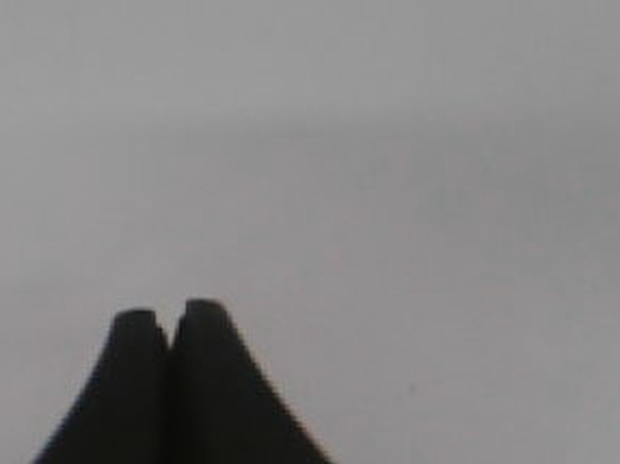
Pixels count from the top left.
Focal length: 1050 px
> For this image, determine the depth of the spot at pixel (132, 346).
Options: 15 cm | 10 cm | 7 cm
10 cm
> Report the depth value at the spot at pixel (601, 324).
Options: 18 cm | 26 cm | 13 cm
18 cm
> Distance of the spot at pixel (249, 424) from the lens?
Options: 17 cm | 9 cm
9 cm
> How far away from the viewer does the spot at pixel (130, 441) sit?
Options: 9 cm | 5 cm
9 cm
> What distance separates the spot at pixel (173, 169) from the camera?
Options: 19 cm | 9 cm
19 cm
